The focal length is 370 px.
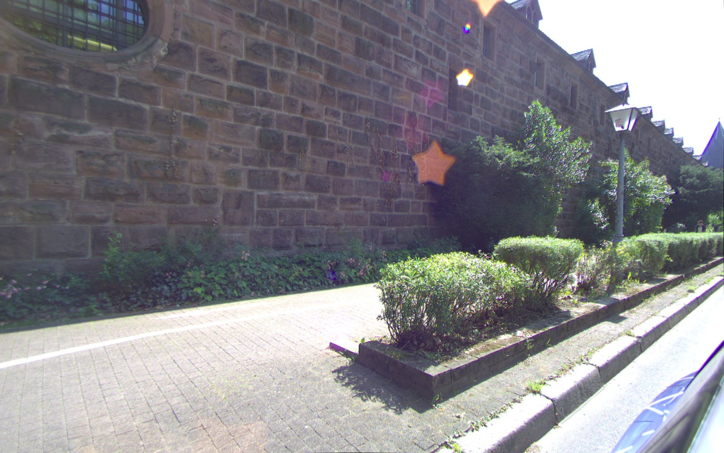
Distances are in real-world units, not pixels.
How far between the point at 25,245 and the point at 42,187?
0.82 metres

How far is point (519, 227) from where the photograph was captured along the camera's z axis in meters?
11.5

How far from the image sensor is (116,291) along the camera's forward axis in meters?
5.08

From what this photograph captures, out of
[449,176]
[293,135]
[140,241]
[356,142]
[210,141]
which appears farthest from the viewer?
[449,176]

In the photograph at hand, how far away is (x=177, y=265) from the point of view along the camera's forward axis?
579 cm

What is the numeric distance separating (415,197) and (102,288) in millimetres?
7851

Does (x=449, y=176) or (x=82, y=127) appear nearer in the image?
(x=82, y=127)

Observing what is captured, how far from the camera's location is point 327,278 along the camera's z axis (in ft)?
23.0

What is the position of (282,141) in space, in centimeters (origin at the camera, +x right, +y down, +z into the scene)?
(-156, -162, 782)

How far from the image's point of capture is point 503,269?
415 cm

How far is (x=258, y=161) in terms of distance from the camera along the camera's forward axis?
24.8 ft

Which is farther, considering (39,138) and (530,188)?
(530,188)

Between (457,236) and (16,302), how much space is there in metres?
10.8

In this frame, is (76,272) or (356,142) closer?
(76,272)

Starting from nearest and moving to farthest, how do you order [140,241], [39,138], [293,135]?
1. [39,138]
2. [140,241]
3. [293,135]

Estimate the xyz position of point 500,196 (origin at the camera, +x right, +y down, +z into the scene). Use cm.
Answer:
(428, -74, 1118)

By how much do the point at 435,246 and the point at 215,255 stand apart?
540cm

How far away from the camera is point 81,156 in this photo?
18.7ft

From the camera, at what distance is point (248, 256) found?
265 inches

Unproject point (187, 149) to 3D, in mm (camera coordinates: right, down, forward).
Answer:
(-3025, -1250, 6664)

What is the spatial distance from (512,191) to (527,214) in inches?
35.4

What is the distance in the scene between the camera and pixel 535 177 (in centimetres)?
1138

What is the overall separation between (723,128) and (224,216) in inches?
3870
